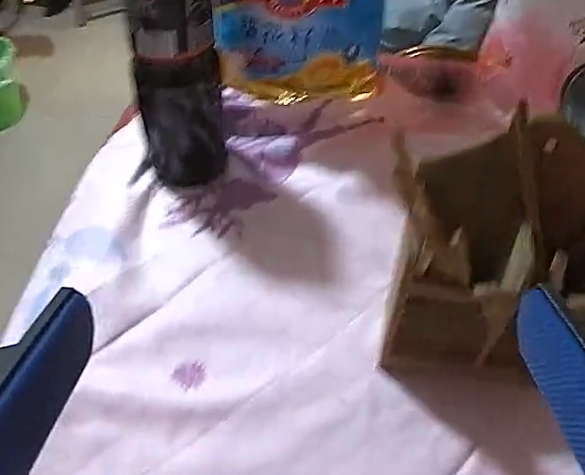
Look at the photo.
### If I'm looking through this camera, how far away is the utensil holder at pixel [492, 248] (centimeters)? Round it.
34 cm.

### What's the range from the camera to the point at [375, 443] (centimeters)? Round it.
36 cm.

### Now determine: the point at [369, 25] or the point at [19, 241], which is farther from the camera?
The point at [19, 241].

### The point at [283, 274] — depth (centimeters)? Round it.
45 cm.

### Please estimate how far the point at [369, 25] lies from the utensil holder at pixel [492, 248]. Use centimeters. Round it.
25 cm.

